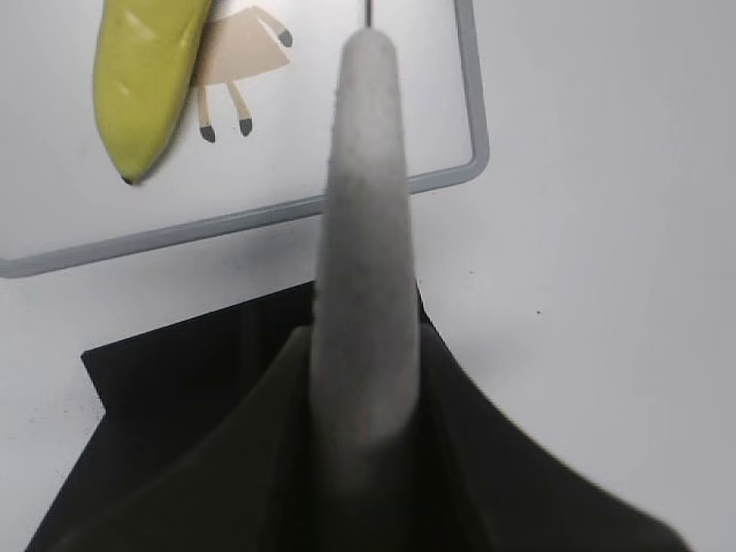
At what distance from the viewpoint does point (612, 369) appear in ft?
0.988

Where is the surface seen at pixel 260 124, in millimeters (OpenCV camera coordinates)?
(-46, -55, 239)

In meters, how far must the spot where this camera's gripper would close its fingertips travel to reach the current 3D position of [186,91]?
0.145

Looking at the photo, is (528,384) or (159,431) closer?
(159,431)

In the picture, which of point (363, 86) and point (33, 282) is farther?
point (33, 282)

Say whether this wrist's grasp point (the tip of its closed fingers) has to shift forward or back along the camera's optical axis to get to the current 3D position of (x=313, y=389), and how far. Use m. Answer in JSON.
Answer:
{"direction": "back", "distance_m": 0.028}

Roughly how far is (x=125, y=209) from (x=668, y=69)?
248 mm

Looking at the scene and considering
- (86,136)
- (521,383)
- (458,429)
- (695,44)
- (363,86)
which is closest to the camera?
(458,429)

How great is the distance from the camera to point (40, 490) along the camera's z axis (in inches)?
11.05

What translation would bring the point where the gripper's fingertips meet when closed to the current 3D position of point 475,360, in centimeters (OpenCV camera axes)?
(5.5, 2.9, 16.9)

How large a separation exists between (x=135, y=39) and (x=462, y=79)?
0.427 feet

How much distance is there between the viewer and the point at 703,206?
278mm

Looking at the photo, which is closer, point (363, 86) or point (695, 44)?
point (363, 86)

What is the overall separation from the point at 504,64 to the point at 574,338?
0.142 meters

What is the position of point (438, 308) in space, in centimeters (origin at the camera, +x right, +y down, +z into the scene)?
(3.4, 2.7, 27.8)

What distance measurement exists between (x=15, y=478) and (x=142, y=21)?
8.96 inches

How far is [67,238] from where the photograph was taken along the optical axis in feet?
0.801

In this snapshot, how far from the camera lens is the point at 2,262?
243 mm

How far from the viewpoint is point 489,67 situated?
9.72 inches

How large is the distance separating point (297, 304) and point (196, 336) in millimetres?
50

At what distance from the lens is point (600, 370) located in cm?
30.0

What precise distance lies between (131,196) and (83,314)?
0.062 m

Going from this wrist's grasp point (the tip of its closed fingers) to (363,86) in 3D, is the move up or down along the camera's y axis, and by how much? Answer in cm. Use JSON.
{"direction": "up", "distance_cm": 5.9}

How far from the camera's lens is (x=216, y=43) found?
228 mm

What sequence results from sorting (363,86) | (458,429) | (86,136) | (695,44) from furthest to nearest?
1. (695,44)
2. (86,136)
3. (363,86)
4. (458,429)

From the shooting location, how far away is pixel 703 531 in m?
0.340

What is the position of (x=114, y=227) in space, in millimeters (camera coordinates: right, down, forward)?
(-110, -12, 245)
